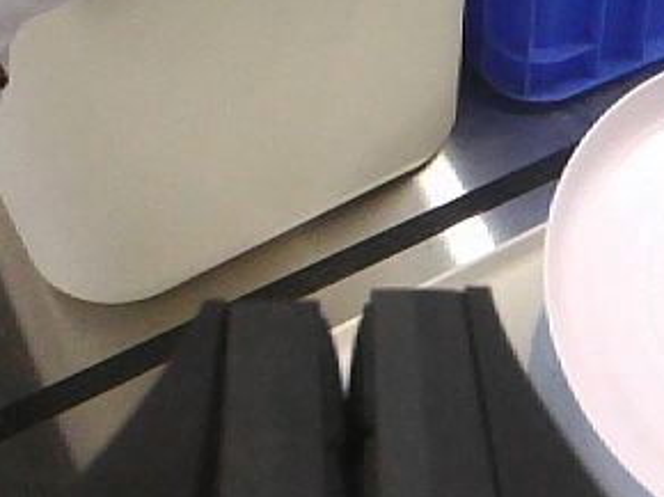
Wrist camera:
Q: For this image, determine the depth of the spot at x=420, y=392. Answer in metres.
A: Around 0.098 metres.
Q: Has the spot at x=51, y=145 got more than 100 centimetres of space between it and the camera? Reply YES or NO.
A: NO
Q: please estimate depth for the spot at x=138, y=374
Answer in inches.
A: It's roughly 20.2 inches from the lens.
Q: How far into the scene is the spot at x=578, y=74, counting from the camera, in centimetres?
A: Maybe 59.1 centimetres.
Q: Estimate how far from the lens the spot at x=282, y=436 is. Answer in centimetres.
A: About 9.4 centimetres from the camera.
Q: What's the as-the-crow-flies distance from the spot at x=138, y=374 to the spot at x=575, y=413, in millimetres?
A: Roughly 196 millimetres in a straight line.
